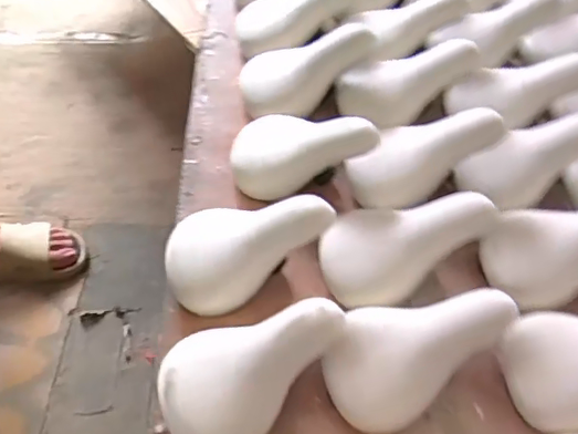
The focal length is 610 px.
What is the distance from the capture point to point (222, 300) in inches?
25.32

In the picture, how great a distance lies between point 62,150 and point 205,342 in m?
0.972

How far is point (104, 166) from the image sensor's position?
141.7 centimetres

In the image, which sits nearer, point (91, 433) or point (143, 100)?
point (91, 433)

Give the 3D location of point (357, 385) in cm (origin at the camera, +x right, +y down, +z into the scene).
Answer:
(6.5, 15.9, 58.1)

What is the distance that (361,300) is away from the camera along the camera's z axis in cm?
68.2

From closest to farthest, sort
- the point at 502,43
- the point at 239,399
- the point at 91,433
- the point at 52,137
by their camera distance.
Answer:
the point at 239,399, the point at 502,43, the point at 91,433, the point at 52,137

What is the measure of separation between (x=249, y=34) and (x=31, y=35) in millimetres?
928

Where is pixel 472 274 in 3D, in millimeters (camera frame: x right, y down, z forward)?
(214, 66, 717)

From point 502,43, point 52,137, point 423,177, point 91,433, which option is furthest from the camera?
point 52,137

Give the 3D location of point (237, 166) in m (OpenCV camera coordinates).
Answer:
(-0.063, -0.061, 0.745)

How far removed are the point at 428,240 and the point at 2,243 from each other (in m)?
0.832

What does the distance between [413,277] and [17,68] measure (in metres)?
1.296

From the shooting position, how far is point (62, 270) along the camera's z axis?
1.182 metres

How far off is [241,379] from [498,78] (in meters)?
0.548

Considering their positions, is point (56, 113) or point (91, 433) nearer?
point (91, 433)

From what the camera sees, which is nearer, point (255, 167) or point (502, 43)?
point (255, 167)

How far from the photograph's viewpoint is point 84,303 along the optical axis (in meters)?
1.165

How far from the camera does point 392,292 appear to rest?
0.682 meters

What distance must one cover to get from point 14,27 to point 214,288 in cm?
127.2

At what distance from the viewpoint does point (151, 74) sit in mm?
1692

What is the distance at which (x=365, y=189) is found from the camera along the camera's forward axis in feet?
2.455

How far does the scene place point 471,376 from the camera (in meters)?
0.645
